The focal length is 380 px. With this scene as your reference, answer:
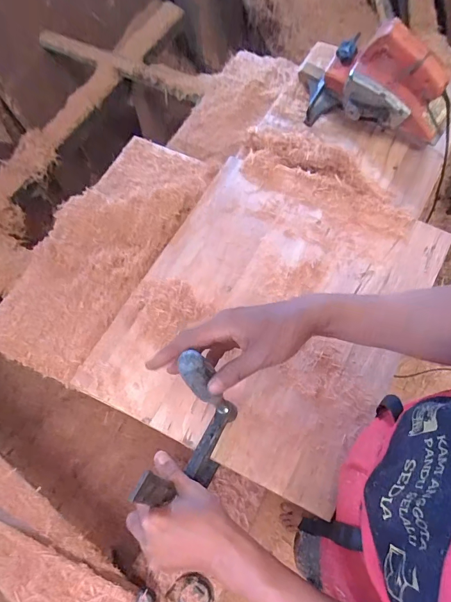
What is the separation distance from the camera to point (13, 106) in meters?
1.459

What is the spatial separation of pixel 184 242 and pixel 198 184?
0.141 meters

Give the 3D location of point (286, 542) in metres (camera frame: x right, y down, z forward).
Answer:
(0.229, 0.898, 1.224)

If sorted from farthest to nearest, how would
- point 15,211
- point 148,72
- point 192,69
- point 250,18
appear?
point 192,69
point 250,18
point 148,72
point 15,211

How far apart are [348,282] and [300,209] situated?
16.9 cm

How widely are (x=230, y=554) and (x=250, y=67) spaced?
1.210 metres

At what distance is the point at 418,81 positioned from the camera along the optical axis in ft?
2.536

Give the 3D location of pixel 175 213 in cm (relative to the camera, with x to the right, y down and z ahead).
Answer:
(-8.1, -14.4, 76.5)

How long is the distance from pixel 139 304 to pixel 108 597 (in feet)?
1.657

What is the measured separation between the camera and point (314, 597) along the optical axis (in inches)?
11.77

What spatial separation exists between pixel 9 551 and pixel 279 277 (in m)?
0.692

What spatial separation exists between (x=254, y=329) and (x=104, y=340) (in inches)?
14.04

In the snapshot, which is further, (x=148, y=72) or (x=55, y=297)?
(x=148, y=72)

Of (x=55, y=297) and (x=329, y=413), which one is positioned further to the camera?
(x=55, y=297)

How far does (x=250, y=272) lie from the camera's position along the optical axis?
65.3 centimetres

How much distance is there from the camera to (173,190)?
765 mm

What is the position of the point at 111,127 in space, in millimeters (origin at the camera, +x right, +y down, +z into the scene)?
(-358, -540, 1472)

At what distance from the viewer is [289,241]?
67.8cm

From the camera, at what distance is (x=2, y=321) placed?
729mm

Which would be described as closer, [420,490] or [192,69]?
[420,490]

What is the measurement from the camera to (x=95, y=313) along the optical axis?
68.6 centimetres

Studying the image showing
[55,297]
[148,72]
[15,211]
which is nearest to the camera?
[55,297]

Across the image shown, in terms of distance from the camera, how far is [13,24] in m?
1.423
